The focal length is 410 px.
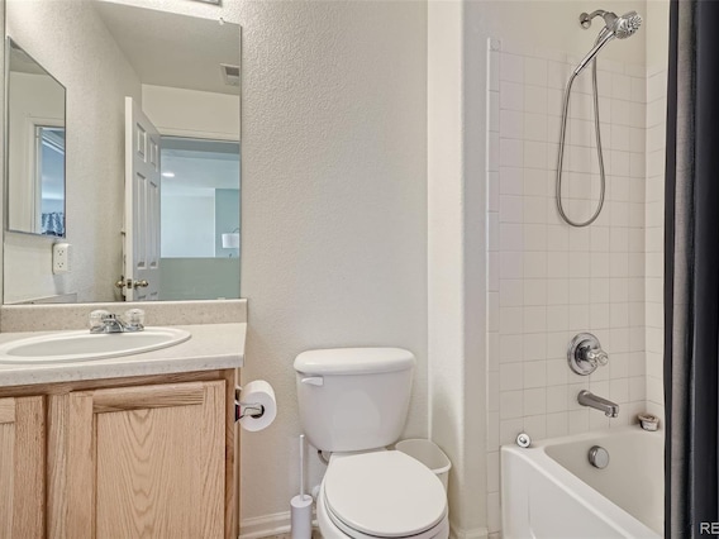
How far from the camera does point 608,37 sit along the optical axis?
55.8 inches

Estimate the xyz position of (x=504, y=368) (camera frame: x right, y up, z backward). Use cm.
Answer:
(57, -39, -159)

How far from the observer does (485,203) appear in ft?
5.16

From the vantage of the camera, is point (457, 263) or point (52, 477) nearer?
point (52, 477)

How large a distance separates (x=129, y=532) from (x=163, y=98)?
4.79 feet

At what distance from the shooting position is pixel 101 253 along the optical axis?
1.59 metres

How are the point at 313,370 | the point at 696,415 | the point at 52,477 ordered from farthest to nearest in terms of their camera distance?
the point at 313,370
the point at 52,477
the point at 696,415

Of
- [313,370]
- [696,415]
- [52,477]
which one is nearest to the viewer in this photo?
[696,415]

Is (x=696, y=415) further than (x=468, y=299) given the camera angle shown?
No

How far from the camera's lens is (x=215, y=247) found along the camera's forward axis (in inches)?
65.7

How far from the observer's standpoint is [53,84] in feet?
5.09

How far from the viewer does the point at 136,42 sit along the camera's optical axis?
5.33 feet

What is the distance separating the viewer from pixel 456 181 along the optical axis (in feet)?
5.24

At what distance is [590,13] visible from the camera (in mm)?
1726

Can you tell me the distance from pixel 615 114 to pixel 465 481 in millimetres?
1650

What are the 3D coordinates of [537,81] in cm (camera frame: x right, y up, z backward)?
(71, 75, -162)

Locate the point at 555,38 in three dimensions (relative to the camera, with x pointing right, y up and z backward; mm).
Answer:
(805, 949, -1660)

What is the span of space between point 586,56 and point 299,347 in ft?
5.40

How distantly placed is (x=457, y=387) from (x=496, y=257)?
530mm

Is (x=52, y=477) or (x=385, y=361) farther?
(x=385, y=361)

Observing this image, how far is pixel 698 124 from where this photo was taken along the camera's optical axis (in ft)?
2.42

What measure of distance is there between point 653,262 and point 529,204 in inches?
26.2

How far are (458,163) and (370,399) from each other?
957 millimetres
